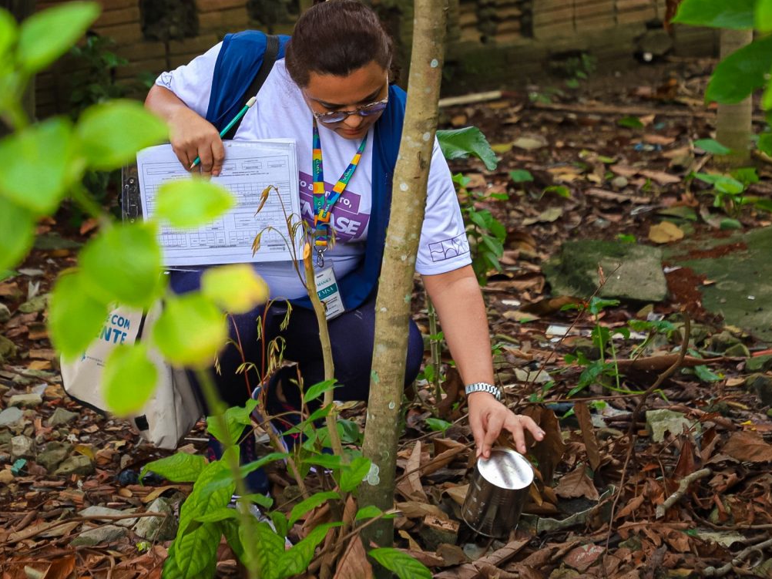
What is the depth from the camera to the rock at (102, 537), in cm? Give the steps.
Opposite edges: (71, 544), (126, 528)
Real size across the line of sight ~ 14.6 cm
Size in the image = sqrt((126 - 71)**2 + (544 - 528)**2) = 57 px
Focal length ~ 1160 px
Depth = focal length * real size / size in the image = 1160 * 14.6 / 57 = 297.1 cm
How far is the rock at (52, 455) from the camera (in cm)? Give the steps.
Opposite edges: (67, 442), (43, 467)
Real size across the line of sight ~ 10.5 cm
Size in the image = sqrt((67 - 43)**2 + (467 - 442)**2) = 35 px
Depth = focal length * real size / size in the image = 1160 * 10.5 / 35 = 348.0 cm
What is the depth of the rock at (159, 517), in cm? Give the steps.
Opposite edges: (133, 526), (176, 526)
Real size across the line of sight ~ 11.0 cm
Size in the image = 176 - 133 = 43 px
Depth = focal length * real size / size in the image = 1160 * 11.0 / 43 = 296.7 cm
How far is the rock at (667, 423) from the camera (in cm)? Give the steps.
Opposite edges: (647, 425), (694, 425)
Real size across the line of sight ~ 13.2 cm
Size in the image = 694 - 647 = 47 px
Depth = focal length * real size / size in the image = 1160 * 13.2 / 47 = 325.8 cm
